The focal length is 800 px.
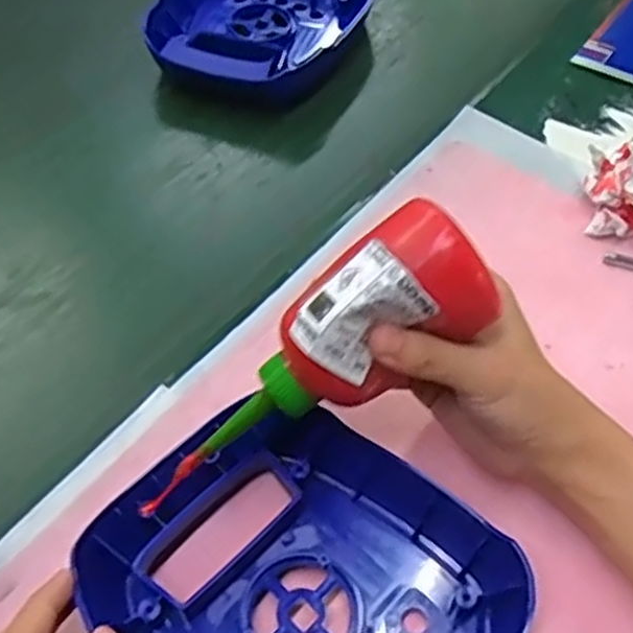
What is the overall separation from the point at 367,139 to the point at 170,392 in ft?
0.90

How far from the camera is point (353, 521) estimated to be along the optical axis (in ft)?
1.33

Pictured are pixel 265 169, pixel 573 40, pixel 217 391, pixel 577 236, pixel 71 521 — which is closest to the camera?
pixel 71 521

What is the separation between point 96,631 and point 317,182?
14.13 inches

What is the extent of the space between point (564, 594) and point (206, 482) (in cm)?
18.2

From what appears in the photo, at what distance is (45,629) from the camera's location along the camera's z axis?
0.33m

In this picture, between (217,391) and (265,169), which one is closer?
(217,391)

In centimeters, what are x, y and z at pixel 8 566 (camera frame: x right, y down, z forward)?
(-15.1, 12.2, 39.6)

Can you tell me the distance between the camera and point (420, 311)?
1.123 feet

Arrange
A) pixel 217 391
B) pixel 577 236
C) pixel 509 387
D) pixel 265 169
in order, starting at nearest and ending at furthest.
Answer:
pixel 509 387
pixel 217 391
pixel 577 236
pixel 265 169

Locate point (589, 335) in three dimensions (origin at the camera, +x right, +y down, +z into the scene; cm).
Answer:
(16.4, 1.2, 47.6)

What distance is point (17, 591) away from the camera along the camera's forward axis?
0.39 meters

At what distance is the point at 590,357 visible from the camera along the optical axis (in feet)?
1.54

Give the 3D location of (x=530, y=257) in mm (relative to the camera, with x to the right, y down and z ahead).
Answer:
(138, -38, 514)

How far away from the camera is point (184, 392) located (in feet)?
1.51

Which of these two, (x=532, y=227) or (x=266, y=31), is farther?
(x=266, y=31)

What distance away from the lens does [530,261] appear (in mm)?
511

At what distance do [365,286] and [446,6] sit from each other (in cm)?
49.4

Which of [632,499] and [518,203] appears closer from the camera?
[632,499]

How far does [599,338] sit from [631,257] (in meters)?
0.07

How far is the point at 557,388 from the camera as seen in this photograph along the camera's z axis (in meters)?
0.38

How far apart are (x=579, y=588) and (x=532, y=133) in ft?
1.12

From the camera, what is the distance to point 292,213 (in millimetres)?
566
